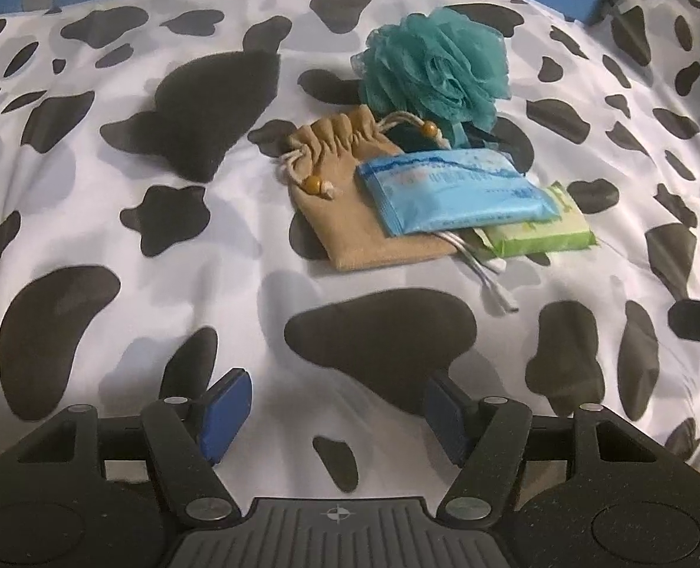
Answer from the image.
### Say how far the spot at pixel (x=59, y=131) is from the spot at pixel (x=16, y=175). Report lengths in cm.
About 4.9 cm.

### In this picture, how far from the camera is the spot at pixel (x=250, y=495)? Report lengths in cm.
About 18.6 cm.

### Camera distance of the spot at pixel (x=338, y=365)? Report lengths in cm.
About 22.2 cm.

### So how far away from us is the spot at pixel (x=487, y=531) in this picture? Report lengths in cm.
About 5.7 cm.

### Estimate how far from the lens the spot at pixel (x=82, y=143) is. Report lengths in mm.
About 267 mm.

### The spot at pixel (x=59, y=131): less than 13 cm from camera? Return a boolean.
False

